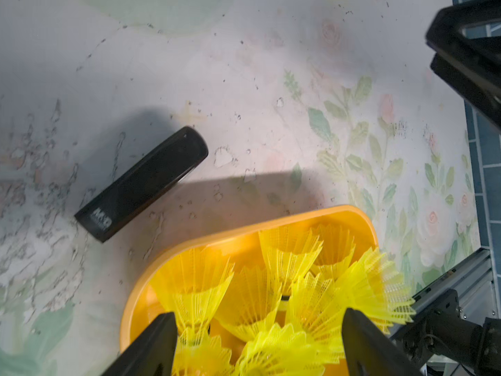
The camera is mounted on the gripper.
Looking at the image, how far left or right of the fingertips is the packed shuttlecocks @ (251, 295)? -> left by 8 mm
In the approach direction, what's the distance between the fingertips and the packed shuttlecocks @ (251, 295)? -> 95 mm
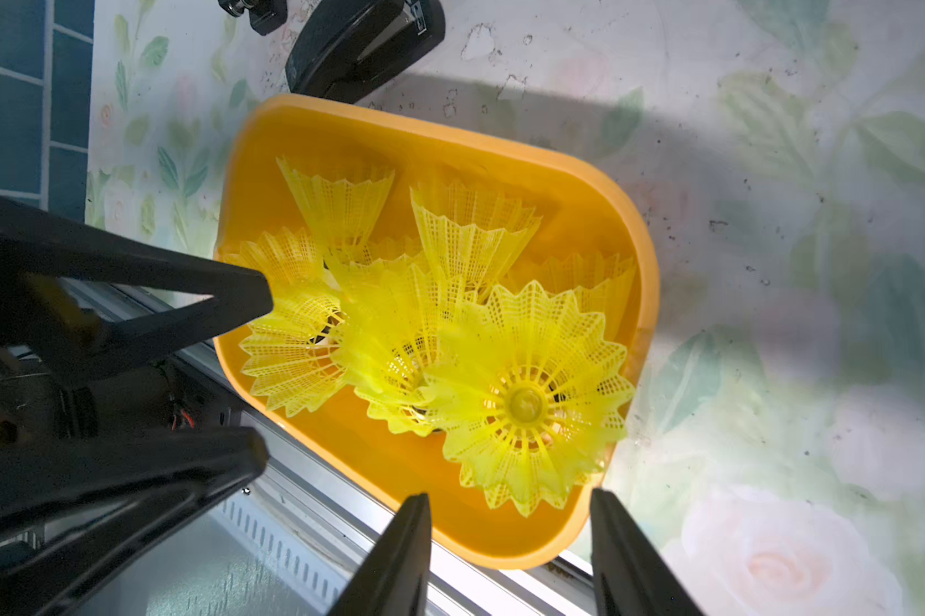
Looking at the image, how far left or right of the fingertips is the shuttlecock @ (528, 407)? -> right by 10 mm
In the approach direction, what's the distance between the fingertips and the shuttlecock @ (528, 407)? -> 42 mm
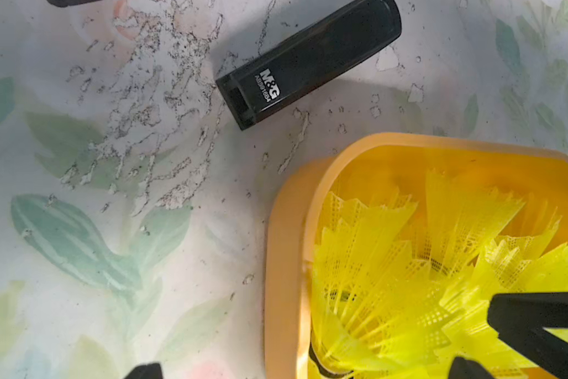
In the approach direction, what's the distance between the fingertips and the shorter black stapler? -> 125 mm
